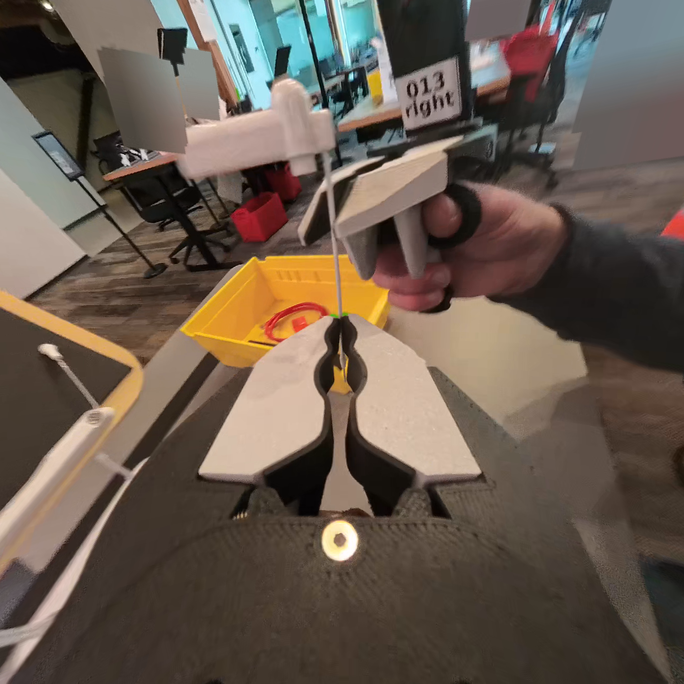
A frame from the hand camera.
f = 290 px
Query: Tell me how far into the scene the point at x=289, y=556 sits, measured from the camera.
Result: 47 mm
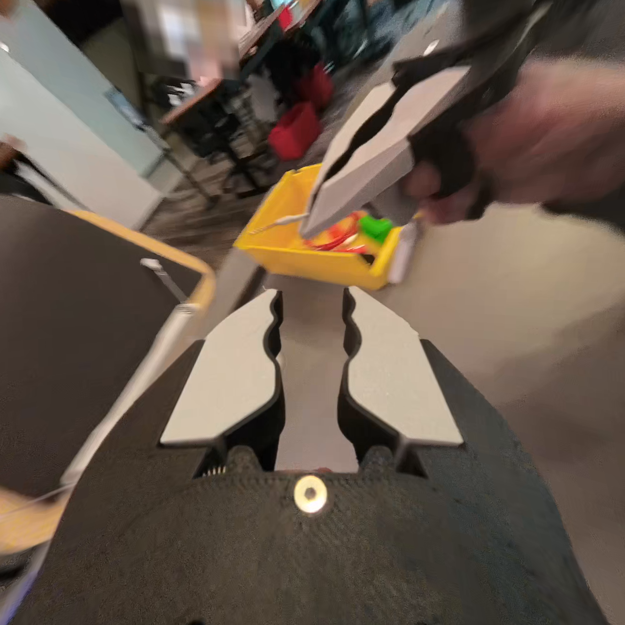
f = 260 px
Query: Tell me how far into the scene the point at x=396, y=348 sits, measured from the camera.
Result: 89 mm
